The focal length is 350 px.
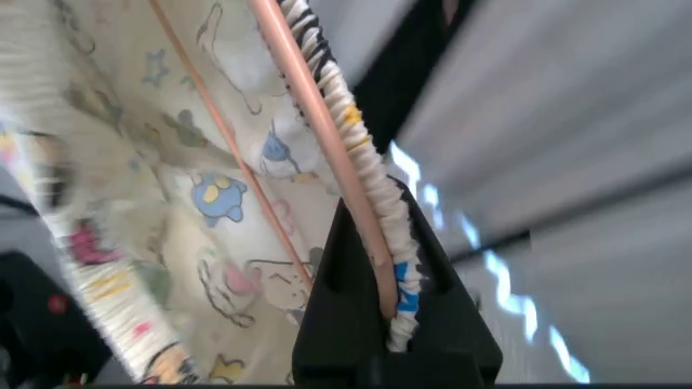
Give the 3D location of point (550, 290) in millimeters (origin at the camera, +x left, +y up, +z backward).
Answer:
(-826, -387, -1393)

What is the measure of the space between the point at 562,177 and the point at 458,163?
361 millimetres

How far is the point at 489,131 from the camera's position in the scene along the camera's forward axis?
1204 millimetres

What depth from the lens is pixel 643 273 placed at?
1.118m

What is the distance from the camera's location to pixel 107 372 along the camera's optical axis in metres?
0.631

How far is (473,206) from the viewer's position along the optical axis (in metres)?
1.419

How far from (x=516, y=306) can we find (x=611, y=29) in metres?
1.087

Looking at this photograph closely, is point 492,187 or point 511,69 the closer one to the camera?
point 511,69

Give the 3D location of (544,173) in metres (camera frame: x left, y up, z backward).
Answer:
(-0.663, 0.068, -1.158)

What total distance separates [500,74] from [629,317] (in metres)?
0.986

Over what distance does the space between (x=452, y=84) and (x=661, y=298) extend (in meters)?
0.984

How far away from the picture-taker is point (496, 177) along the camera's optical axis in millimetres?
1292

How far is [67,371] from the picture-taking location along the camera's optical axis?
621 mm

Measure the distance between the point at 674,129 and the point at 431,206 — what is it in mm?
809

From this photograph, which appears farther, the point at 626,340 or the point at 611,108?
the point at 626,340

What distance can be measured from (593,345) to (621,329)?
0.548ft

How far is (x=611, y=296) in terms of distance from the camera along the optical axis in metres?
1.233

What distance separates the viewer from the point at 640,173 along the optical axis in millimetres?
966

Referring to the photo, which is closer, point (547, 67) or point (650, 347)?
point (547, 67)

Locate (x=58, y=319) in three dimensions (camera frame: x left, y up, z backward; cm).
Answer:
(52.6, -23.1, -63.2)

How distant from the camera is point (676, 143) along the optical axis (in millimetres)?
878
